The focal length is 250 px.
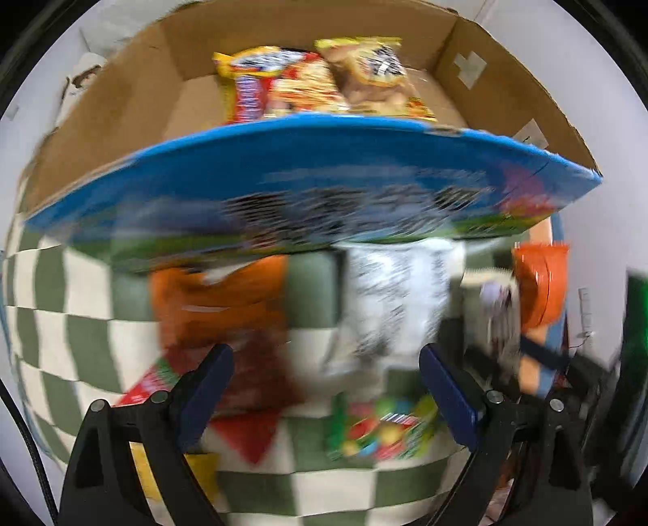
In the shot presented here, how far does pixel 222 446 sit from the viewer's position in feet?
0.498

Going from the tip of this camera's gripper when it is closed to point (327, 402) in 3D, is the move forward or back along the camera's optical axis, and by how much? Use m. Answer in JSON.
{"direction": "forward", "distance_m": 0.026}

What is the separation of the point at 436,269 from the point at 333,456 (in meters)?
0.161

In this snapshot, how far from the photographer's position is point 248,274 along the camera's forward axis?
151mm

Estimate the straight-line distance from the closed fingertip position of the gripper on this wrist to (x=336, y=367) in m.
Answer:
0.037

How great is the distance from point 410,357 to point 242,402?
0.121 meters

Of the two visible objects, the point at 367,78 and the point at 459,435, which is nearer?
the point at 459,435

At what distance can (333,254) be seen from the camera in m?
0.164

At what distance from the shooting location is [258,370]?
154 millimetres

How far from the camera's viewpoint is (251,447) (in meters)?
0.147

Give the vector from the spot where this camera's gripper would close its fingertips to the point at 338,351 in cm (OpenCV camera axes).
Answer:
(0.8, 1.5, 2.5)

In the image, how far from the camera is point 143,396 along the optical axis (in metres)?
0.136

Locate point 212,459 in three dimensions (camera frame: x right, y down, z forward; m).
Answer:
(-0.091, 0.149, 0.143)

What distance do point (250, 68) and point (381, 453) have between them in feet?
1.061

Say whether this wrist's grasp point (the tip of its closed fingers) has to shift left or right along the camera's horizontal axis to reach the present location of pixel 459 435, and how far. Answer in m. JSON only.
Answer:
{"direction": "right", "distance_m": 0.046}

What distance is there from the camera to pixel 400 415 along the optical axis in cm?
15.5

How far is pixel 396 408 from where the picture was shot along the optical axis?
6.12 inches

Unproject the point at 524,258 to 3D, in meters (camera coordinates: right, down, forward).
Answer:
(0.145, -0.012, 0.140)

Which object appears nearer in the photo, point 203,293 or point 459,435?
point 459,435

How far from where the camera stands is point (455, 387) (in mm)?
74

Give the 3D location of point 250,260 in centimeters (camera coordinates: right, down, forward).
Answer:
(-4.7, -0.9, 15.2)

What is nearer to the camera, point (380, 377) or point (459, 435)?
point (459, 435)

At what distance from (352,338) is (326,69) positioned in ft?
0.694

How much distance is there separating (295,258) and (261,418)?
116mm
